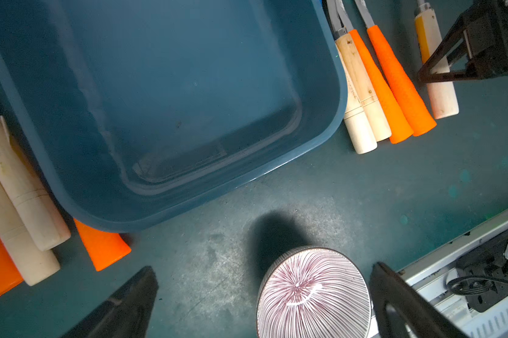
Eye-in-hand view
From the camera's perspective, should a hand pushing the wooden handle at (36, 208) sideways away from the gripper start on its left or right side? right
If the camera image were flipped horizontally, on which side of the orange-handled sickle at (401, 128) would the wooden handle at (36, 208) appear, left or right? right
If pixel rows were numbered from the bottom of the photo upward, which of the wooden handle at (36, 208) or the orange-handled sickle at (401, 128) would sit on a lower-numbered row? the wooden handle
